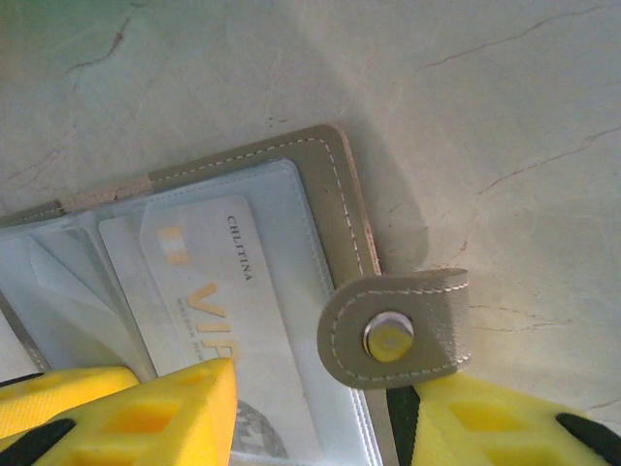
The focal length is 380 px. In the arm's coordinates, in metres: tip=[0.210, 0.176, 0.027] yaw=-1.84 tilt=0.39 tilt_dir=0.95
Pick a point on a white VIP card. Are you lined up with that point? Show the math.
White VIP card: pixel (190, 266)
Spot straight below the gripper: (326, 352)
Offset right in the image: about -0.040 m
Offset up in the image: about 0.020 m
Image right, in the arm's axes = (cos(yaw), sin(yaw)) = (cos(-1.84), sin(-1.84)) = (-0.266, -0.964)
Image up, in the arm's axes = (-sin(yaw), cos(yaw)) = (0.964, -0.266)
Move = offset right * image right + offset up * image up = -0.040 * (-0.266, -0.964) + 0.020 * (0.964, -0.266) = (0.030, 0.033) m
New position = tip + move = (0.210, 0.176) + (0.030, 0.033) = (0.240, 0.209) m
Length of the move = sqrt(0.030^2 + 0.033^2) = 0.045 m
Lined up (within 0.02 m)? 0.045 >= 0.02, so no
